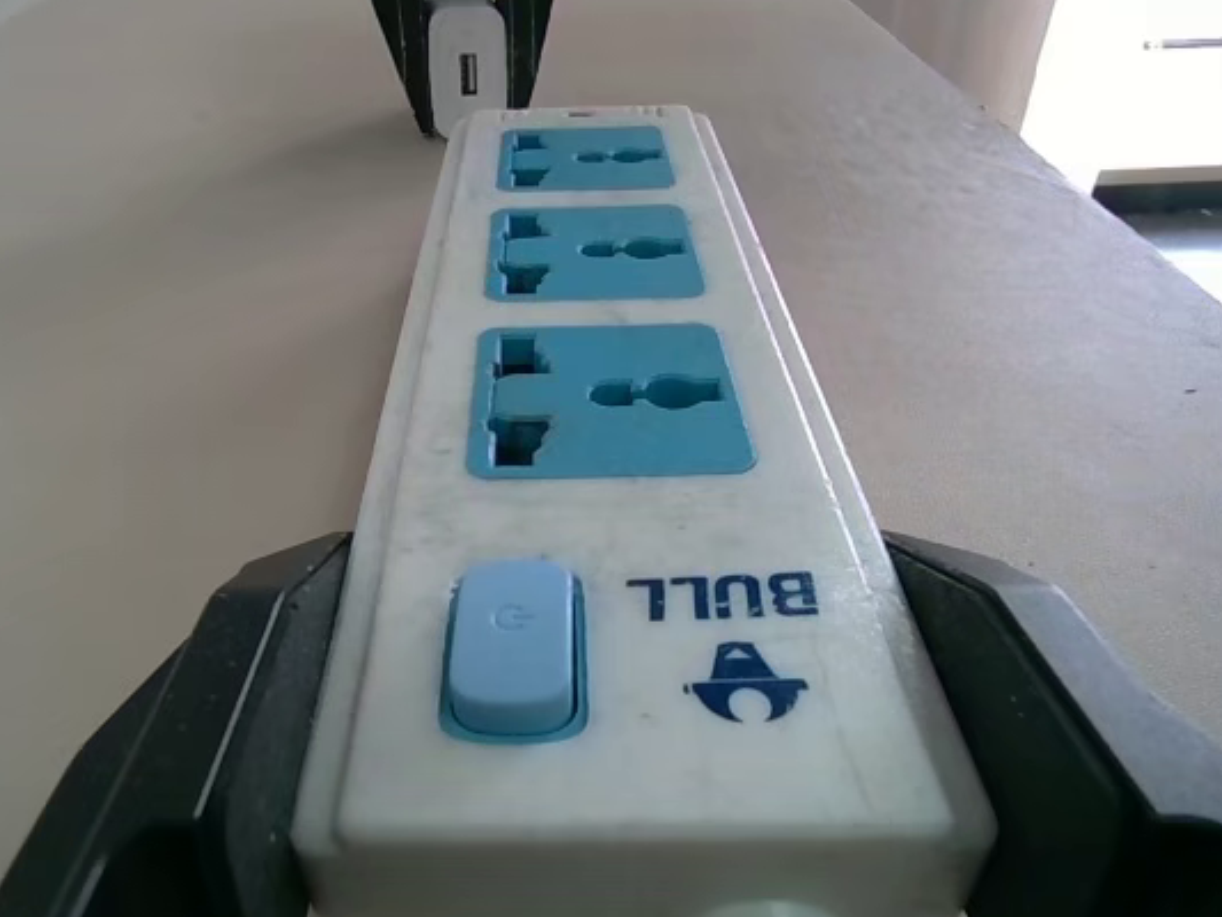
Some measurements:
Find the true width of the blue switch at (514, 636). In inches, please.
Close to 0.4 in.
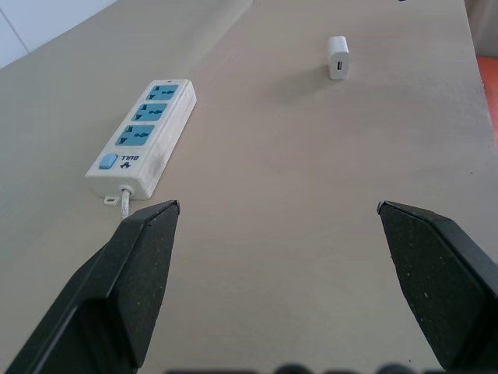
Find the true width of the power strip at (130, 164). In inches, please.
Close to 2.5 in.
